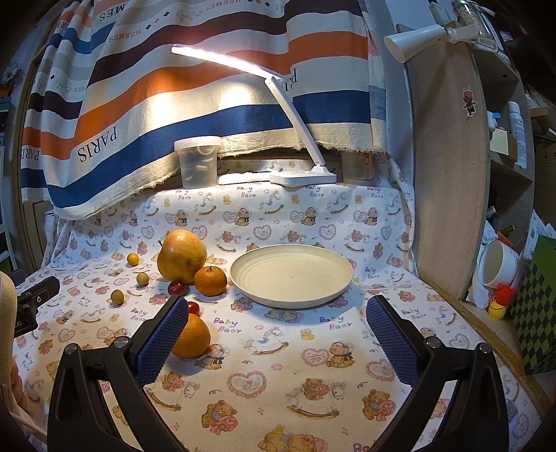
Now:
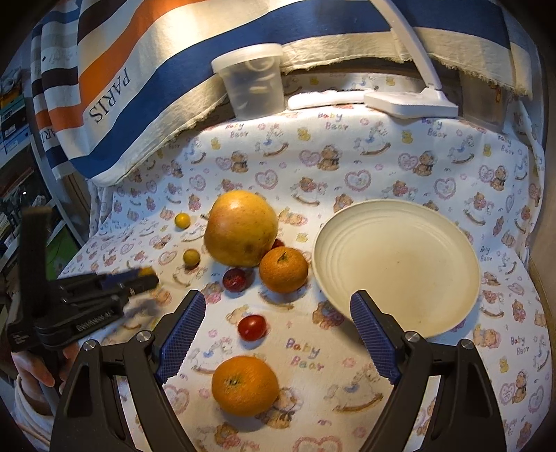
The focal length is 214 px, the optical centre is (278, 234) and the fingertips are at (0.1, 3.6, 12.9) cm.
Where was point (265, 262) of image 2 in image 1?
[198, 272]
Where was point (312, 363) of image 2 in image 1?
[233, 329]
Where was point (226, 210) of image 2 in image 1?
[176, 237]
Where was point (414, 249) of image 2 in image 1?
[303, 269]
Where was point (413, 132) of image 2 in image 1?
[299, 196]
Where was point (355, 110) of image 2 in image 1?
[262, 184]
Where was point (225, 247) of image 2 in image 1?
[173, 260]
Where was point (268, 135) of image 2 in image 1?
[204, 200]
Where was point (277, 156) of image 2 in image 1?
[208, 215]
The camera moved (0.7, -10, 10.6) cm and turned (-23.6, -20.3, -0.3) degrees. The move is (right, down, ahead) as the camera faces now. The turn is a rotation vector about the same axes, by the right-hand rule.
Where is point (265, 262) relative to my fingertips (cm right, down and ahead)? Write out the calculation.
Match in image 1: (198, 272)
Lens distortion: small
Without the rotation = (198, 272) rotated by (23.6, 20.3, 0.3) degrees = (278, 182)
Disparity in y = 182 − 262 = -80 px
Pixels from centre = 182 − 234 = -52 px
Depth = (focal length × move down − pixels from centre × move ahead) ÷ disparity = (214 × (-10) − (-52) × 10.6) ÷ (-80) = (-2140 − (-551.2)) ÷ (-80) = -1588.8 ÷ (-80) = 19.9 cm
Right of the camera = (x − centre x) × depth ÷ focal length = (265 − 278) × 19.9 ÷ 214 = -1.2 cm
Down from the camera = (y − centre y) × depth ÷ focal length = (262 − 234) × 19.9 ÷ 214 = 2.6 cm
From the fingertips = (right, down, depth) − fingertips = (-1.2, 2.6, 19.9) − (0.1, 3.6, 12.9) = (-1.3, -1.0, 7.0) cm
Between the fingers? no
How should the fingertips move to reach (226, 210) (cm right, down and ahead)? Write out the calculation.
Match in image 1: (176, 237)
Lens distortion: small
Without the rotation = (176, 237) rotated by (23.6, 20.3, 0.3) degrees = (255, 147)
Disparity in y = 147 − 210 = -63 px
Pixels from centre = 147 − 234 = -87 px
Depth = (focal length × move down − pixels from centre × move ahead) ÷ disparity = (214 × (-10) − (-87) × 10.6) ÷ (-63) = (-2140 − (-922.2)) ÷ (-63) = -1217.8 ÷ (-63) = 19.3 cm
Right of the camera ≈ -4.9 cm
Down from the camera ≈ -2.2 cm
From the fingertips = (right, down, depth) − fingertips = (-4.9, -2.2, 19.3) − (0.1, 3.6, 12.9) = (-5.0, -5.8, 6.4) cm
Between the fingers? no
